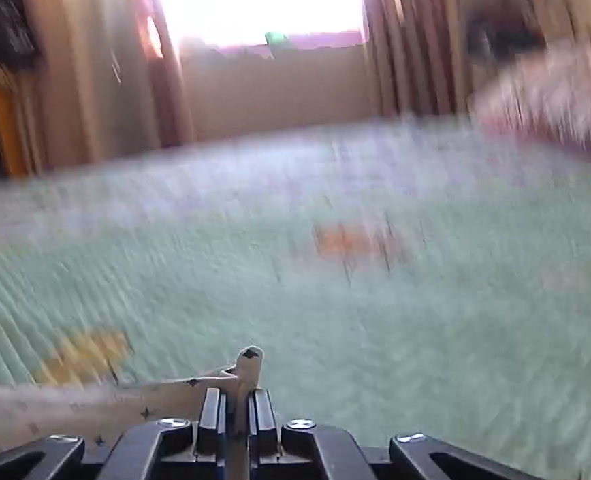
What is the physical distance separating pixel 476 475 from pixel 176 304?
16.26 inches

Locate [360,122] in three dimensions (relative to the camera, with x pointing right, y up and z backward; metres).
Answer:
(0.306, 0.545, -2.302)

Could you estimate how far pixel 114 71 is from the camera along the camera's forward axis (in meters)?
2.14

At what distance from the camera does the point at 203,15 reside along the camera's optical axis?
2409mm

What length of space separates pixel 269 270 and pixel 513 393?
11.50 inches

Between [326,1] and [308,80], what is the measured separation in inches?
21.99

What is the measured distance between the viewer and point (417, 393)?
29.4 cm

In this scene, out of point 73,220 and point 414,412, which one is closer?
point 414,412

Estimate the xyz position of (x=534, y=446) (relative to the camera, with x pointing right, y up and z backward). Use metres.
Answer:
(0.130, -0.106, -0.233)

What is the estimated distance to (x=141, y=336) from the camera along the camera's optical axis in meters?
0.41

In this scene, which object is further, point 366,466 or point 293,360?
point 293,360

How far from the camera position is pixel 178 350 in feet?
1.25

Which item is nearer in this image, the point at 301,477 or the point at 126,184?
the point at 301,477

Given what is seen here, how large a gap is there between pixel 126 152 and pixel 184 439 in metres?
2.30

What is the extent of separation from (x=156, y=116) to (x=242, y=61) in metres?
0.47

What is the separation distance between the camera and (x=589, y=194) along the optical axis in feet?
2.04

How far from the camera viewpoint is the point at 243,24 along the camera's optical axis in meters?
2.40

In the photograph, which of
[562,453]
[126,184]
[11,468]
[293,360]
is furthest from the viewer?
[126,184]

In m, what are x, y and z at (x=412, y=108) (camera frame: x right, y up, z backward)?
(0.530, 0.591, -2.194)

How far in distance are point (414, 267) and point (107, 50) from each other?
2.10m

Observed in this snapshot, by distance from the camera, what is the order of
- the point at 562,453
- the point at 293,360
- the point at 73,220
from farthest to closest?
1. the point at 73,220
2. the point at 293,360
3. the point at 562,453

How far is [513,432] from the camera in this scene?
0.809ft

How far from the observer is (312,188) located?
32.97 inches
